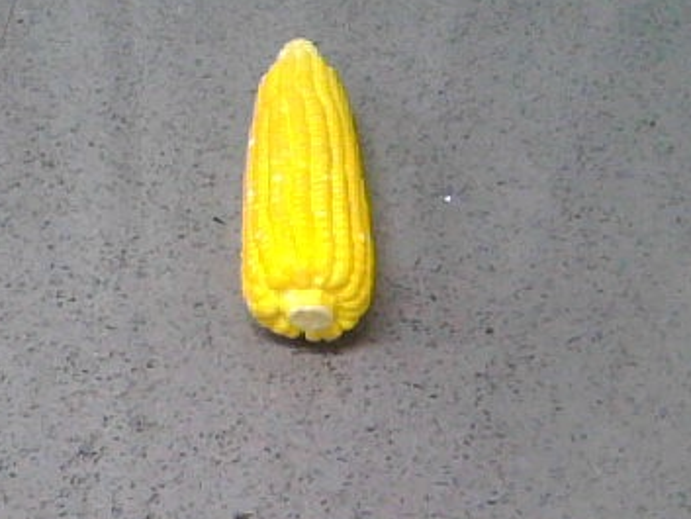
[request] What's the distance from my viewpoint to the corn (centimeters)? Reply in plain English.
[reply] The distance between the lens and the corn is 35.6cm.
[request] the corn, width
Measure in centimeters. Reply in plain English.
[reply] The span of the corn from edge to edge is 4.8cm.
